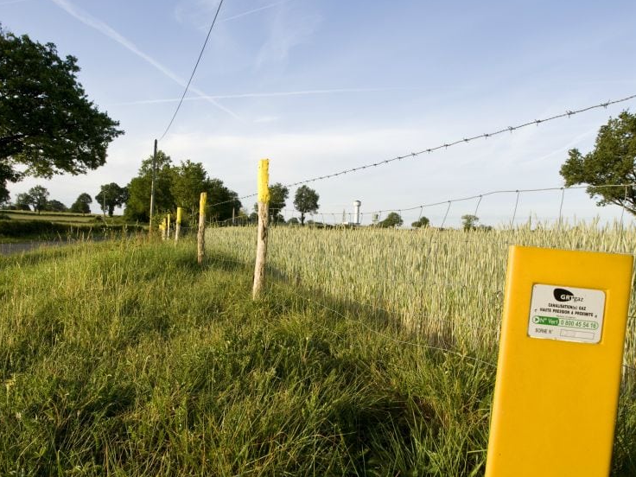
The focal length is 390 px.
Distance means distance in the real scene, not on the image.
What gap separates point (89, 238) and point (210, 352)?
6306mm

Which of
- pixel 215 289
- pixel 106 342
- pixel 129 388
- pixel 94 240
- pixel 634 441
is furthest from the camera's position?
pixel 94 240

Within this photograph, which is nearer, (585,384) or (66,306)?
(585,384)

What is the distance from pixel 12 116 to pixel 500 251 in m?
28.4

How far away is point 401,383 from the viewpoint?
2.54 meters

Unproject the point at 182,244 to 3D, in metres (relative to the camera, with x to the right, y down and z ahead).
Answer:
(-3.62, 0.22, 10.28)

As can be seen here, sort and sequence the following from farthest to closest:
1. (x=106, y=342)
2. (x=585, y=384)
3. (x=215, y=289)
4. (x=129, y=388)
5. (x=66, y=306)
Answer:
(x=215, y=289) → (x=66, y=306) → (x=106, y=342) → (x=129, y=388) → (x=585, y=384)

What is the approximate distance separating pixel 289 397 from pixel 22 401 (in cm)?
152

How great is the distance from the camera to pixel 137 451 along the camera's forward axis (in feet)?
5.97

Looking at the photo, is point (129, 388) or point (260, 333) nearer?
point (129, 388)

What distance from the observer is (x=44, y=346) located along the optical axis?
312cm

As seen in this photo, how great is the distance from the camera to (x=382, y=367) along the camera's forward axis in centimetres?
289

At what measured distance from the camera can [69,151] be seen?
86.7 ft

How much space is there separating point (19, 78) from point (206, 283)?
26723 millimetres

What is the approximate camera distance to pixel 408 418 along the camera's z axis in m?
2.25

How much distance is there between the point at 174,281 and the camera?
18.2 ft

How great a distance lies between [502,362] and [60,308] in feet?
14.4

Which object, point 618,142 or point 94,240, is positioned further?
point 618,142

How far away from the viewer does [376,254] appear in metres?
5.23

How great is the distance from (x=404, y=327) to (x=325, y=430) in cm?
226

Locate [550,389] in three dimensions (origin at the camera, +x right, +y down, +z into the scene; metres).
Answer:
(0.69, 0.46, 1.17)

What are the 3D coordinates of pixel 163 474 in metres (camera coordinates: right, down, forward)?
(-0.67, 1.02, 1.58)

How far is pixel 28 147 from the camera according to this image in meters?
25.4
